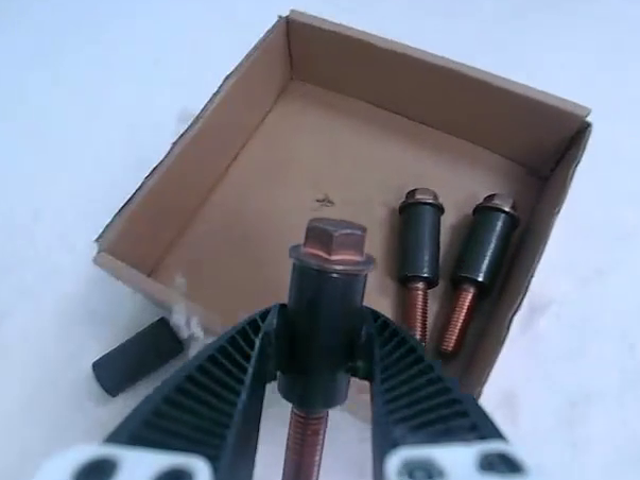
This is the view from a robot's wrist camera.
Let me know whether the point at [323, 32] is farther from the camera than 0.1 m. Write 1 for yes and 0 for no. 1
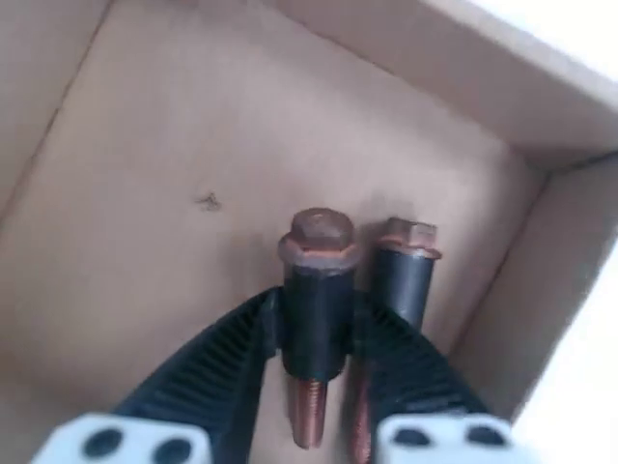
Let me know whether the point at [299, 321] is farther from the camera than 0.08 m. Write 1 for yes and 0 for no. 1
